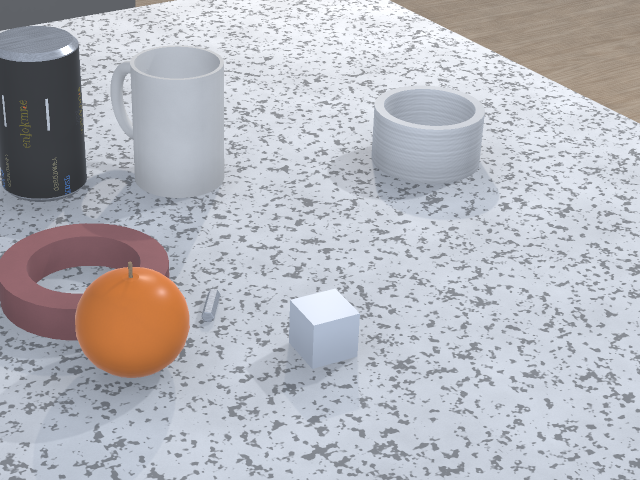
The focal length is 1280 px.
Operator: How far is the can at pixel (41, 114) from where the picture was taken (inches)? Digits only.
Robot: 37.4
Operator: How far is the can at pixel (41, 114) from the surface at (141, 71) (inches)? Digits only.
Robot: 3.7
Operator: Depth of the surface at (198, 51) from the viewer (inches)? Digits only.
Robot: 39.8
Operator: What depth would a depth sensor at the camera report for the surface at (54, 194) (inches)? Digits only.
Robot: 38.7
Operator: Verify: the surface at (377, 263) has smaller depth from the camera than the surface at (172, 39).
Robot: yep
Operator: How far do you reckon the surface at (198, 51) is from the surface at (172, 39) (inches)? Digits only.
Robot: 11.9
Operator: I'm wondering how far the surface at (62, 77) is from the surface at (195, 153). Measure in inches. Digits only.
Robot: 4.6
